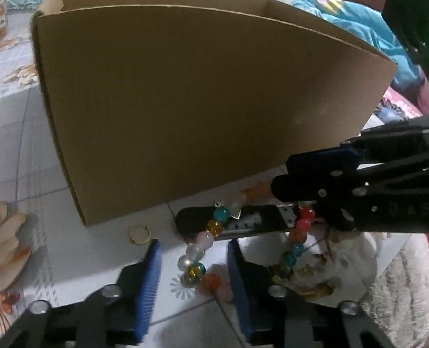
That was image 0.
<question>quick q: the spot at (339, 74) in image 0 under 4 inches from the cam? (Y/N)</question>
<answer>N.</answer>
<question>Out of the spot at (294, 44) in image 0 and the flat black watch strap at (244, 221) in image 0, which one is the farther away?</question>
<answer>The flat black watch strap at (244, 221) in image 0.</answer>
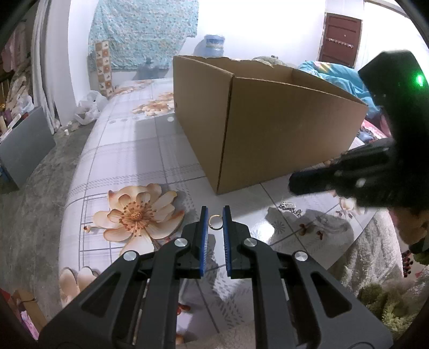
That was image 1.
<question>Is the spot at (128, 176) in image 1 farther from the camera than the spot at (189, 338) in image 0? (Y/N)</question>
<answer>Y.</answer>
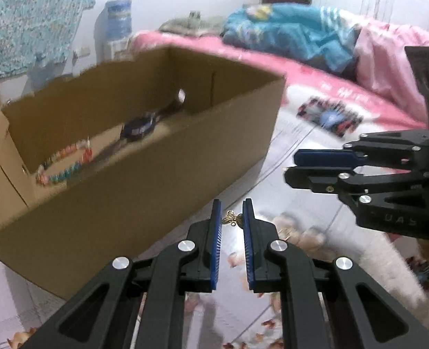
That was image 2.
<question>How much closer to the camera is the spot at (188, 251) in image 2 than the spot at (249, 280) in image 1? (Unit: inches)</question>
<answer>1.0 inches.</answer>
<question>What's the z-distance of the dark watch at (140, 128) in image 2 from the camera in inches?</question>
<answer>11.4 inches.</answer>
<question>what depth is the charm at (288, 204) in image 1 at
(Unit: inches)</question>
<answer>6.4 inches.</answer>
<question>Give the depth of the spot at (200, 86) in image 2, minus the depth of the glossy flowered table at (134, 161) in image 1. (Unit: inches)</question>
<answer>4.5 inches.</answer>
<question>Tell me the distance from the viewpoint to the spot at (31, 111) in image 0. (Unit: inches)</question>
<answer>7.1 inches.</answer>
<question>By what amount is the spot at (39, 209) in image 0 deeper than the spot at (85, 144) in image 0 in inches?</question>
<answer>1.3 inches.</answer>
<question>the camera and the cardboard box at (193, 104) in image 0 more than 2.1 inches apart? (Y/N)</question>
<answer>Y.</answer>
